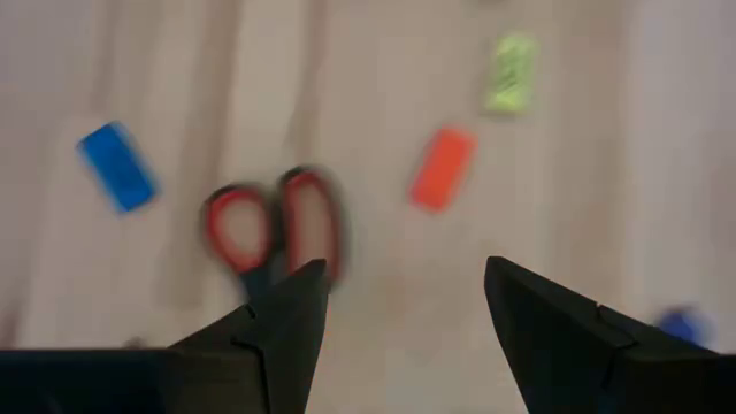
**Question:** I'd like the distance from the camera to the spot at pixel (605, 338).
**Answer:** 6.1 cm

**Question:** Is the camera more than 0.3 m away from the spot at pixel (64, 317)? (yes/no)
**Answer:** no

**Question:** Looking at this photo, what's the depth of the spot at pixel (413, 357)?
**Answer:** 20.0 cm

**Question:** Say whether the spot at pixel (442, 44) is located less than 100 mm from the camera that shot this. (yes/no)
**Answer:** no

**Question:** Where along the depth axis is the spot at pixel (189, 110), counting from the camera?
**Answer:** 20.6 cm

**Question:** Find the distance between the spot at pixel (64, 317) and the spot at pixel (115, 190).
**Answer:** 7.2 cm

